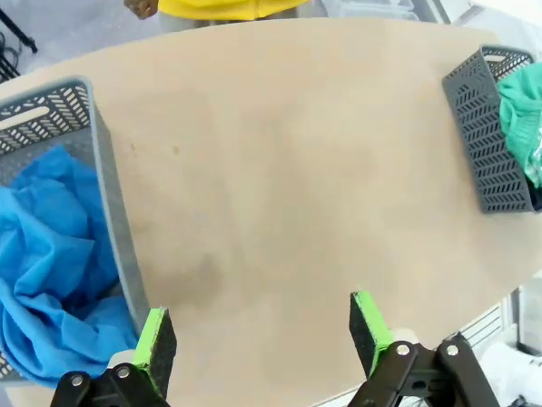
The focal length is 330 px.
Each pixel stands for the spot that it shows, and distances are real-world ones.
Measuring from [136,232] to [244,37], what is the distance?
33.2 cm

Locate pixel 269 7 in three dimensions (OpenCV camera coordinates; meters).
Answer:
(-0.003, -0.400, 0.590)

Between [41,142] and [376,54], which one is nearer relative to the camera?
[41,142]

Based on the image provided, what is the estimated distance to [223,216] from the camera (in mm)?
431

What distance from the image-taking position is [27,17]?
3.863 feet

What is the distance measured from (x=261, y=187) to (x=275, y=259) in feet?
0.326

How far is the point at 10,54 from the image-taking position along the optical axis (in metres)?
1.145

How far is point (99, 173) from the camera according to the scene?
0.933 ft

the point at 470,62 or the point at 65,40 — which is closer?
the point at 470,62

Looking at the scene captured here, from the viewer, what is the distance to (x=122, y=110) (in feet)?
1.362

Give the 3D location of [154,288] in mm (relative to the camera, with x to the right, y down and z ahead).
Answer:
(-151, 110, 400)

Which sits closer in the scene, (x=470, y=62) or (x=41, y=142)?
(x=41, y=142)

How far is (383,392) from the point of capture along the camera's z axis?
7.6 centimetres

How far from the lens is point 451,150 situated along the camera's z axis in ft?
1.760

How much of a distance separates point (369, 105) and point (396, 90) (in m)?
0.072

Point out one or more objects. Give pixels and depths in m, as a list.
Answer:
- blue-filled basket [105,196]: 0.283 m

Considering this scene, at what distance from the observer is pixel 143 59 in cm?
43.0

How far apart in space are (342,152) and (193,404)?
16.81 inches
